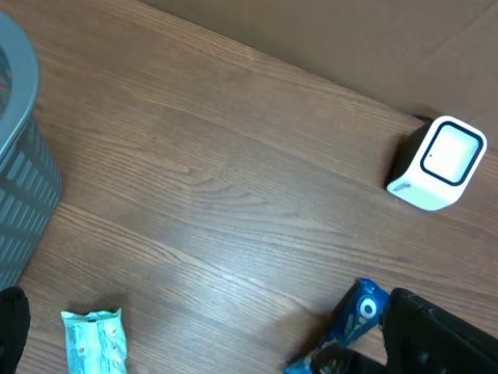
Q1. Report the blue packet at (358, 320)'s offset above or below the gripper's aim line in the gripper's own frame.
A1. Down: 27.0 cm.

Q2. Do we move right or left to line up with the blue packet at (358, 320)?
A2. Right.

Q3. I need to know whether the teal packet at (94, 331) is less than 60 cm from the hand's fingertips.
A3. Yes.

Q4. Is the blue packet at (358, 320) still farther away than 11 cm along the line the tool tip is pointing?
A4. Yes.

